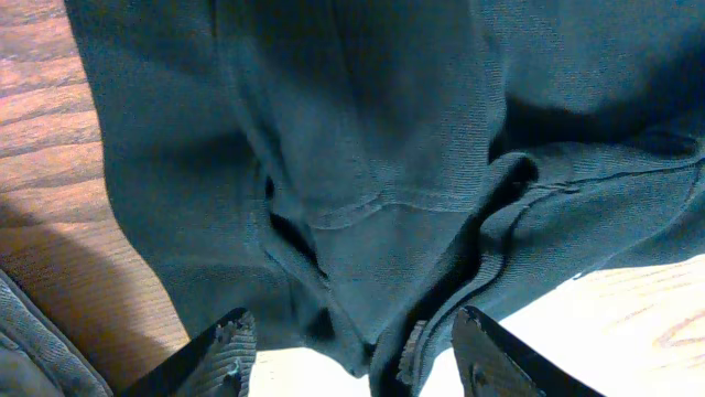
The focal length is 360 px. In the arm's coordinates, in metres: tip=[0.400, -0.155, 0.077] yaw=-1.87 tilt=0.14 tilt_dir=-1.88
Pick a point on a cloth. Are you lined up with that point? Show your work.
Cloth: pixel (45, 368)
Spot straight below the gripper: (328, 190)
Offset right in the image: about -0.148 m
Offset up in the image: about -0.089 m
Image right, in the arm's axes = (cos(yaw), sin(yaw)) = (cos(-1.87), sin(-1.87)) = (-0.295, -0.956)
Image up, in the arm's axes = (-sin(yaw), cos(yaw)) = (0.956, -0.295)
Move = offset right * image right + offset up * image up = -0.148 * (-0.295, -0.956) + (-0.089) * (0.956, -0.295) = (-0.041, 0.168) m
Target = tip + move = (0.400, -0.155) + (-0.041, 0.168) = (0.359, 0.013) m
Length of the move = sqrt((-0.041)^2 + 0.168^2) = 0.173 m
Lined up (within 0.02 m)? 0.173 >= 0.02, so no
